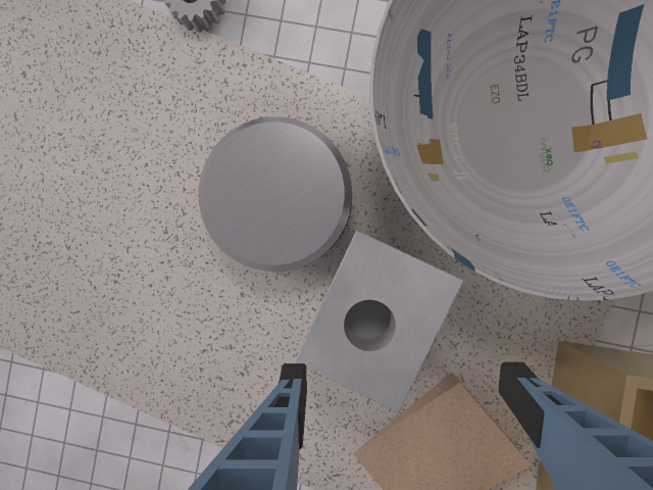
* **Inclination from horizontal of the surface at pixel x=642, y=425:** 0 degrees
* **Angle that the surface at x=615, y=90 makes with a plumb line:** 50 degrees
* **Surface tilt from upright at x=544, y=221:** 48 degrees
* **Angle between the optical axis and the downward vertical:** 4 degrees
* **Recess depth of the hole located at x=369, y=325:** 23mm
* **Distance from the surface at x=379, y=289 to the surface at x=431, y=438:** 123mm
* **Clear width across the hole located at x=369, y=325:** 22mm
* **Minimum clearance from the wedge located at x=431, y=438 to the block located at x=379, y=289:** 31mm
